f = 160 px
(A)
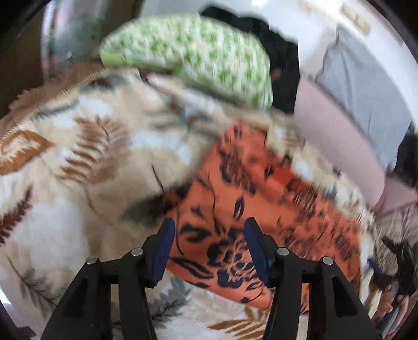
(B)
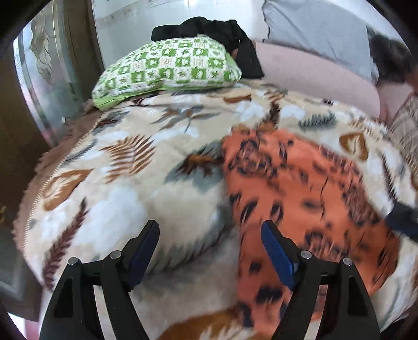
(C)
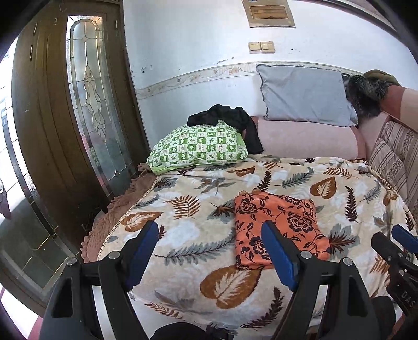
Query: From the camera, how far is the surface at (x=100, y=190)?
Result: 91.6 centimeters.
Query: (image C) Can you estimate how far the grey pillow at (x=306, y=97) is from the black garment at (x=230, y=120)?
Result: 49.8 centimeters.
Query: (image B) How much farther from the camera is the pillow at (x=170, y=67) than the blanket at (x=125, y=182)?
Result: 13.7 centimeters.
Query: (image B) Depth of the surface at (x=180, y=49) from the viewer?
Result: 36.9 centimeters.
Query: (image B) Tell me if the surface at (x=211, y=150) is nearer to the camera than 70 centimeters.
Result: Yes.
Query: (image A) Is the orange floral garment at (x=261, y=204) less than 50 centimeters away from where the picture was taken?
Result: Yes.
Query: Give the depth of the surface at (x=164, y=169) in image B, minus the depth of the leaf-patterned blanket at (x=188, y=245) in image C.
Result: -16.5 centimeters.
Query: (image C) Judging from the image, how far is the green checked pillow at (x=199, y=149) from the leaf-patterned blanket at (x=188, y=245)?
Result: 48.0 centimeters.
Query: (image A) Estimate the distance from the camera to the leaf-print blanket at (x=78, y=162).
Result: 17.2 centimeters.
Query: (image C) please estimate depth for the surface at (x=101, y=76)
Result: 78.8 centimeters.
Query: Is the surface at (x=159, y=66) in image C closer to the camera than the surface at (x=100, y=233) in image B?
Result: No.
